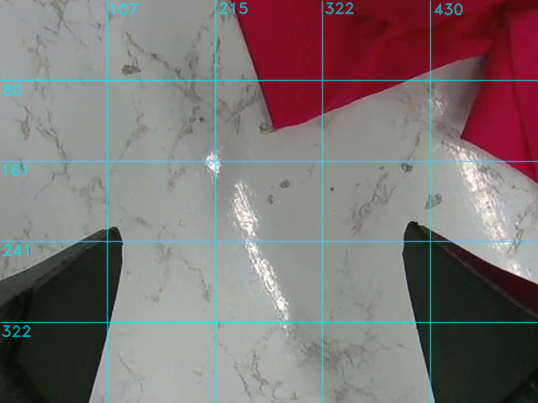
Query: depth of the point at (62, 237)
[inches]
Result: 11.7 inches
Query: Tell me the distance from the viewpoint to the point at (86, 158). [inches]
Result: 11.3 inches
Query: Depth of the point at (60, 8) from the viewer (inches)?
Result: 10.8 inches
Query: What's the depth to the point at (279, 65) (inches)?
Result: 10.7 inches
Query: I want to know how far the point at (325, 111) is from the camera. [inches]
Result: 10.7 inches
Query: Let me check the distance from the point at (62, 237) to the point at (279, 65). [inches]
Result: 6.5 inches
